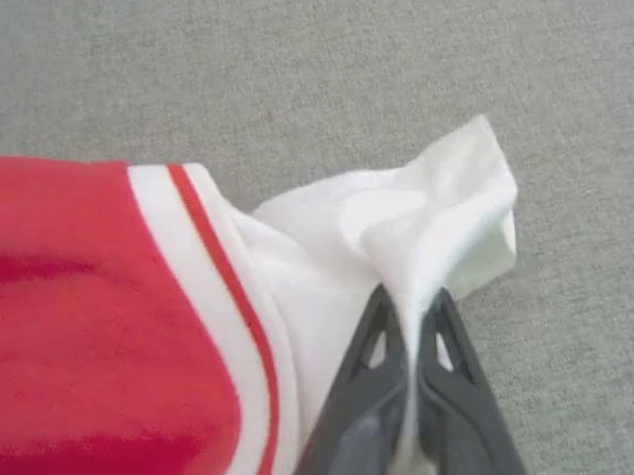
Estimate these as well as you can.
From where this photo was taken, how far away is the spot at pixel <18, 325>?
15.3 centimetres.
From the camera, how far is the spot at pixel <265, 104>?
19.9 centimetres.
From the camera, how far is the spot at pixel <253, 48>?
21.5 centimetres.
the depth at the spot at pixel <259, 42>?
21.7 centimetres.
